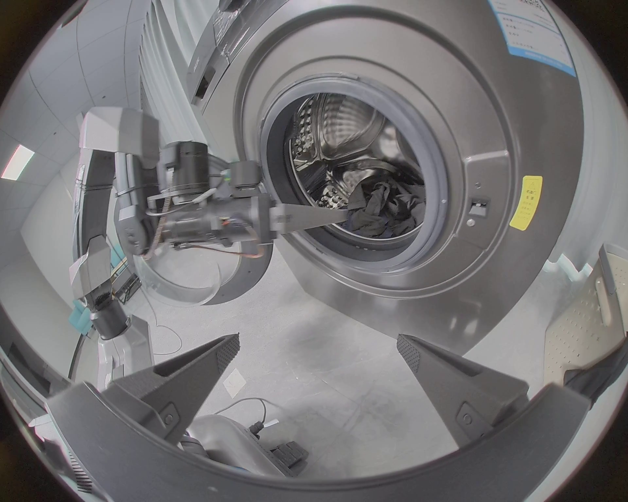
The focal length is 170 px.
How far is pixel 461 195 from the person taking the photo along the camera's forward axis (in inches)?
5.25

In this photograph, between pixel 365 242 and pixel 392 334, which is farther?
pixel 392 334

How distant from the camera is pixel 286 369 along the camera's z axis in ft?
1.67

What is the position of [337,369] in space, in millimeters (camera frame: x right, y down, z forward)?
(71, 373, 461)

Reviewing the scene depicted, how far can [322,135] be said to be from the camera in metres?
0.50

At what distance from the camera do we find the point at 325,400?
39.7cm

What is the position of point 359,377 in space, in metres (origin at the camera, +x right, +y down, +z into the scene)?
(0.132, 0.378, 0.418)

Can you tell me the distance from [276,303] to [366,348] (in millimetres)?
441

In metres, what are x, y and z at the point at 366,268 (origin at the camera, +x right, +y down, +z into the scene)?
(0.100, 0.035, 0.317)

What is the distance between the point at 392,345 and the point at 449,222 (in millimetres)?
452

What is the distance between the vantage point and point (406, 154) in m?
0.37

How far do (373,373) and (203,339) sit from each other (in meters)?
0.80

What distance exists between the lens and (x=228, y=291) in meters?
0.48

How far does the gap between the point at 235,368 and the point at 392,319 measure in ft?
2.02

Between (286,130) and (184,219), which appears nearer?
(184,219)

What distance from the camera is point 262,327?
26.45 inches

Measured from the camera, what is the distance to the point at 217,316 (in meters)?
0.81

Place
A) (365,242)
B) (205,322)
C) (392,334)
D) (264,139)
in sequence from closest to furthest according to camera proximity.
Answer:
(264,139), (365,242), (392,334), (205,322)

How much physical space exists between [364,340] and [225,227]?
528 mm

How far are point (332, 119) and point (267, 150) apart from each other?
31.0 centimetres

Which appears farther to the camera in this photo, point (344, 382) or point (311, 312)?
point (311, 312)

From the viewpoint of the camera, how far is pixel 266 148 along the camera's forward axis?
10.40 inches

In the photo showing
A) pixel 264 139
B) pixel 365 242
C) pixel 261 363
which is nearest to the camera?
pixel 264 139
